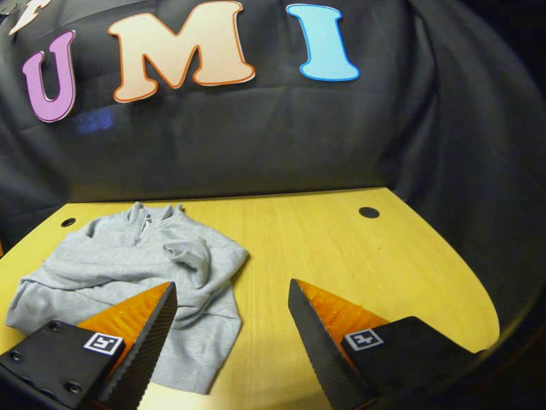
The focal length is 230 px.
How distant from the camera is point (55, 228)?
429mm

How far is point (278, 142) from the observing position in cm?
56.4

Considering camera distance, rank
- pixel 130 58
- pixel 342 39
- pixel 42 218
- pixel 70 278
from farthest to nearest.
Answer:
1. pixel 42 218
2. pixel 342 39
3. pixel 130 58
4. pixel 70 278

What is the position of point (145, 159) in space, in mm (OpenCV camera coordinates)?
(-352, -145, 534)

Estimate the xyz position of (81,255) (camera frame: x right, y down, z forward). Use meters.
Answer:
(-0.363, 0.120, 0.304)

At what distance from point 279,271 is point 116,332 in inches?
12.82

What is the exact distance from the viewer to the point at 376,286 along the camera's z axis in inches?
12.93

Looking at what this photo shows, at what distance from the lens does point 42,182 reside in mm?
465

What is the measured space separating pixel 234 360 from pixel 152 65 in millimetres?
707

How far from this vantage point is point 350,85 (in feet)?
1.667

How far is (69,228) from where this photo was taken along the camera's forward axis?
17.45 inches

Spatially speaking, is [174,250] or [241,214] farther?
[241,214]

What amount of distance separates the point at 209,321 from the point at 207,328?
0.040 feet

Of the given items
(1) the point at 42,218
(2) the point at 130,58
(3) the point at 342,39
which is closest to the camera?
(2) the point at 130,58

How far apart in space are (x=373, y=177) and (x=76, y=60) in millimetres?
1007

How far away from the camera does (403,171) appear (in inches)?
25.91

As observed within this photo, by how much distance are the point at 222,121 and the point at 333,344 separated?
0.559 meters

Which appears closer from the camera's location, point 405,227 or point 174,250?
point 174,250

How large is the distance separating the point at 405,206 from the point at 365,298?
0.378 meters

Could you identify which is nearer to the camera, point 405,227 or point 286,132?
point 405,227

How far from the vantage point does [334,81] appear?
0.500 meters

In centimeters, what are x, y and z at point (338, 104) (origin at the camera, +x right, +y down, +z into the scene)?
(18.9, -30.1, 53.0)

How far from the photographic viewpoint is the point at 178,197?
61.1cm
